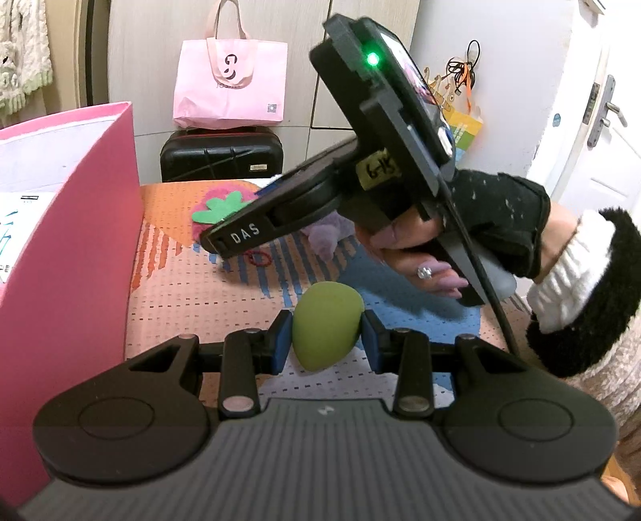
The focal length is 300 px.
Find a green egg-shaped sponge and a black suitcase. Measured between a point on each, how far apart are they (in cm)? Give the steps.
Green egg-shaped sponge: pixel (328, 311), depth ≈ 14.3 cm
Black suitcase: pixel (248, 152), depth ≈ 74.3 cm
Offset across the image ≈ 34.4 cm
Depth offset = 74.3 − 14.3 = 60.0 cm
Straight-line distance = √(offset across the image² + depth offset²) = √(34.4² + 60.0²) = 69.2 cm
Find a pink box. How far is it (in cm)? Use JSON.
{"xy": [85, 255], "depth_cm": 10.6}
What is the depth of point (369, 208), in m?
0.152
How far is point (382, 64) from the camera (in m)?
0.102
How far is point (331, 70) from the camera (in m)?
0.107
